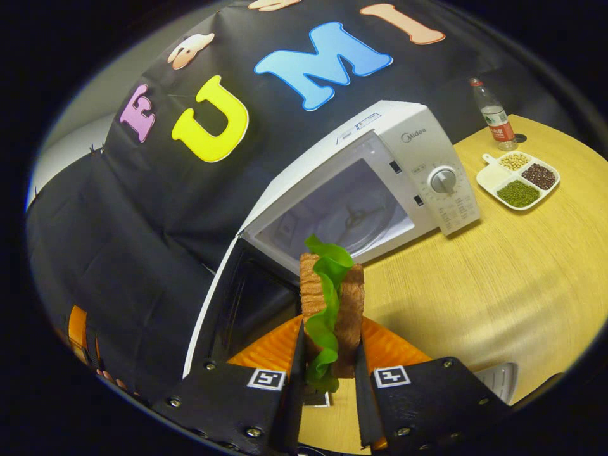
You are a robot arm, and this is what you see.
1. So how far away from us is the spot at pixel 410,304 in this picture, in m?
About 0.264 metres
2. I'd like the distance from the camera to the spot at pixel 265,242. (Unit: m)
About 0.373 metres
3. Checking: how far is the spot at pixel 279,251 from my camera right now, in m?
About 0.388 metres
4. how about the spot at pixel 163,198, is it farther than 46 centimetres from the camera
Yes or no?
Yes
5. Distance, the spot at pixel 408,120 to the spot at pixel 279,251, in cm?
About 32.9 centimetres
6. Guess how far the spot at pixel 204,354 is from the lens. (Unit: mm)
About 156 millimetres
